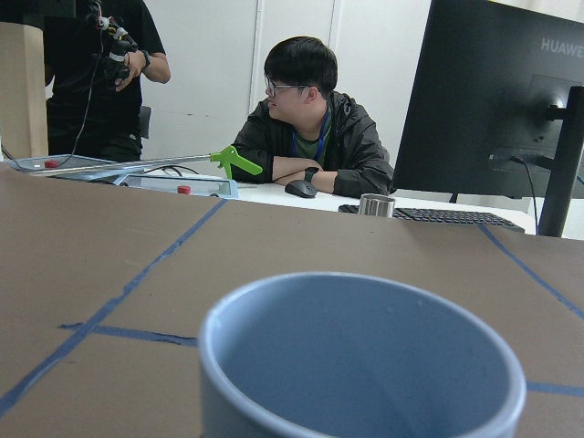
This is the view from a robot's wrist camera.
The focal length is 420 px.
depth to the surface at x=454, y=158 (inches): 29.0
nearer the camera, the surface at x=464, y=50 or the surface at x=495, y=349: surface at x=495, y=349
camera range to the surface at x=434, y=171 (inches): 29.0
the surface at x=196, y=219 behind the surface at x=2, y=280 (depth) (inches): 8.6
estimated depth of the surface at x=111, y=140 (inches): 65.9
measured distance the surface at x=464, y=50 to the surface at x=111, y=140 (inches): 55.4
